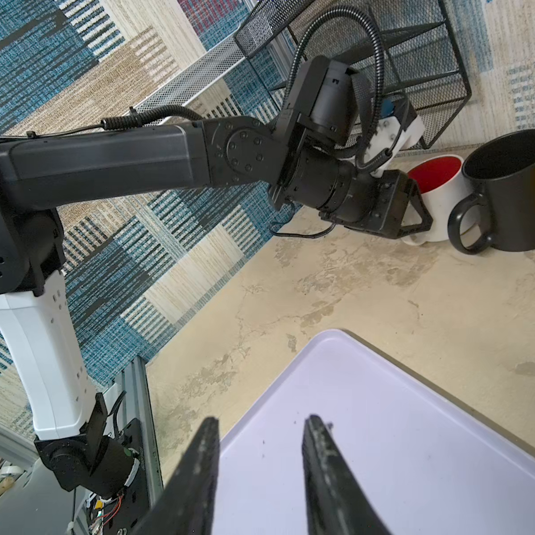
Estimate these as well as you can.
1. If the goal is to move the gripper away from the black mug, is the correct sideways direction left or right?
Left.
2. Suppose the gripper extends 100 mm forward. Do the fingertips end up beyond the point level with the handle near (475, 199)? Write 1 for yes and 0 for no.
0
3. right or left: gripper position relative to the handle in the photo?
Left.
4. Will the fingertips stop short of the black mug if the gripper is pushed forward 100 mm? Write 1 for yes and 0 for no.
1
